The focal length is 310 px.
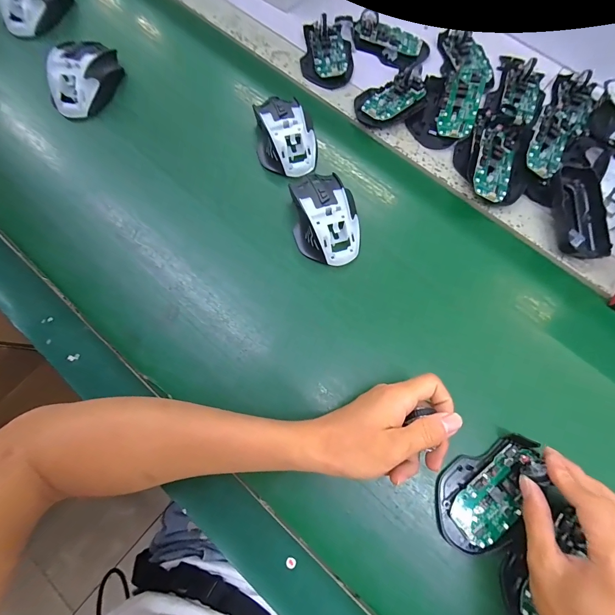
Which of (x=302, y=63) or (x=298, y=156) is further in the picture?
(x=302, y=63)

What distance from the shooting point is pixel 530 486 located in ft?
0.86

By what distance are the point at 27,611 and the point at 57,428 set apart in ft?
3.27

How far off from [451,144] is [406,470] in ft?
1.30

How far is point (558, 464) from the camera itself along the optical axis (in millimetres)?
258

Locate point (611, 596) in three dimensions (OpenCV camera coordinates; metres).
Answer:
(0.191, 0.181, 0.195)

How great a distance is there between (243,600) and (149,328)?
319 mm

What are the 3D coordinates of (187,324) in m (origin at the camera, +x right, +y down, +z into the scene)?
(-0.128, 0.018, 0.332)

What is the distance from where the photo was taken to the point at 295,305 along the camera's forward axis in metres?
0.34

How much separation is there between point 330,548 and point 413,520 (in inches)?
3.11

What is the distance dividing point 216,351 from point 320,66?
41.6 cm

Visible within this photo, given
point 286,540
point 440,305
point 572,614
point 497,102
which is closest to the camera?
point 572,614

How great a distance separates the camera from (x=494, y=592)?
0.27 meters

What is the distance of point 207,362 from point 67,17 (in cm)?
57.3

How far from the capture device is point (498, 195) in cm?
36.5

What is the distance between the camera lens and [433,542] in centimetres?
27.6

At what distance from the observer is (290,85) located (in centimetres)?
42.8

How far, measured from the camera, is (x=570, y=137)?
402 mm

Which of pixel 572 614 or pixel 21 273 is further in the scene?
pixel 21 273

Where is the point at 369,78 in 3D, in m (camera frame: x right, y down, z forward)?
(0.088, -0.326, 0.442)

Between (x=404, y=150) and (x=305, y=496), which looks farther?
(x=404, y=150)

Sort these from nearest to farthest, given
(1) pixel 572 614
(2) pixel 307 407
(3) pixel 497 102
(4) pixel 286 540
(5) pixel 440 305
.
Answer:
(1) pixel 572 614 < (4) pixel 286 540 < (2) pixel 307 407 < (5) pixel 440 305 < (3) pixel 497 102

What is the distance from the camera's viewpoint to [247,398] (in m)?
0.32
